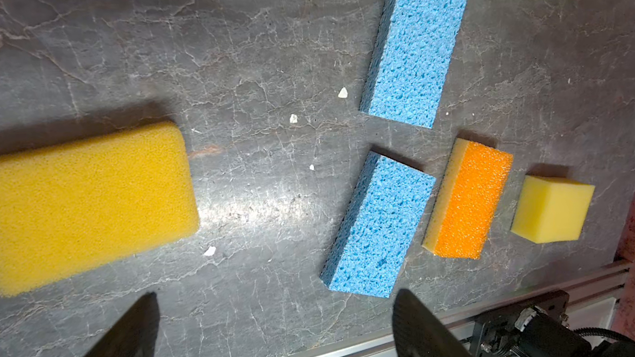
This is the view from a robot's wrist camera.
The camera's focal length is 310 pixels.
(1) From the camera's view, a person staring at the blue sponge @ (426,0) hears 'look at the thick yellow sponge @ (71,206)'. Which way do they turn, right or left?
Solution: left
(2) With pixel x increasing to the right, is the image centre's x minus the blue sponge @ (426,0)'s x-coordinate positive or negative?
Solution: negative
(3) Suppose a lens blur is added that grows stronger with distance from the camera. Which of the thick yellow sponge @ (71,206) or the blue sponge @ (426,0) would be more blurred?
Solution: the blue sponge
(4) Which side edge, right or left, would the thick yellow sponge @ (71,206) leave the frame through if it took the longest horizontal path out?
Solution: right
(5) If the photo were a map with north at the top, would the blue sponge @ (426,0) be south of the thick yellow sponge @ (71,206)?
Solution: no
